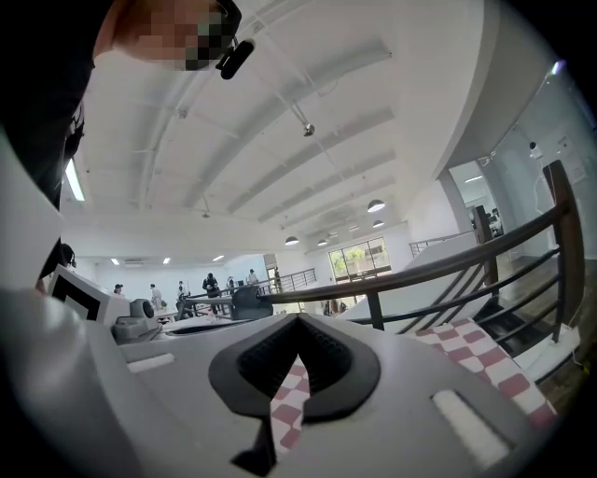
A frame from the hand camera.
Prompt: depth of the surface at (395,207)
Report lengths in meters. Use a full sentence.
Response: The surface at (395,207) is at a depth of 4.26 m.

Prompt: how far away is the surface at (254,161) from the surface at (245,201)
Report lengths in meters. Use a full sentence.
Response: The surface at (245,201) and the surface at (254,161) are 1.34 m apart.

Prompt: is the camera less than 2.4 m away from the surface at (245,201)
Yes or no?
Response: no

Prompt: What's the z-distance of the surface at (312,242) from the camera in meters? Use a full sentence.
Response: The distance between the lens and the surface at (312,242) is 5.53 m.

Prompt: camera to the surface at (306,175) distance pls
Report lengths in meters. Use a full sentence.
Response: The image puts the surface at (306,175) at a depth of 3.58 m.

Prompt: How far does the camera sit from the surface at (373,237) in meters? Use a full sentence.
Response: In this image, the depth of the surface at (373,237) is roughly 4.64 m.

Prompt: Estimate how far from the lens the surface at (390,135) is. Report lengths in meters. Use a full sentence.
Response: From the lens, the surface at (390,135) is about 2.49 m away.

